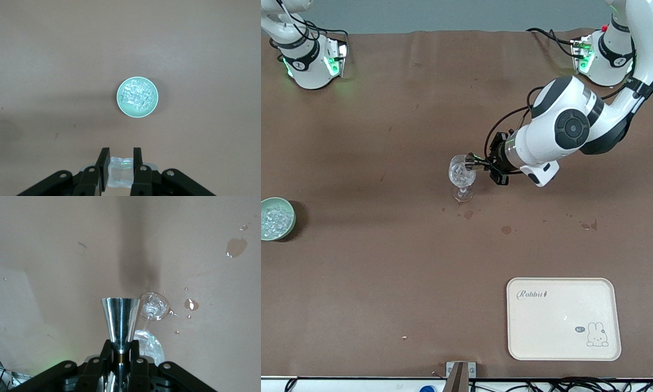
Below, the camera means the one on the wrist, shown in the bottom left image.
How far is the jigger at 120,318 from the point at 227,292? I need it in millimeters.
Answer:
They're about 238 millimeters apart.
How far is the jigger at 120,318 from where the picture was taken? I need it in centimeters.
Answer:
Maybe 13.5 centimeters.
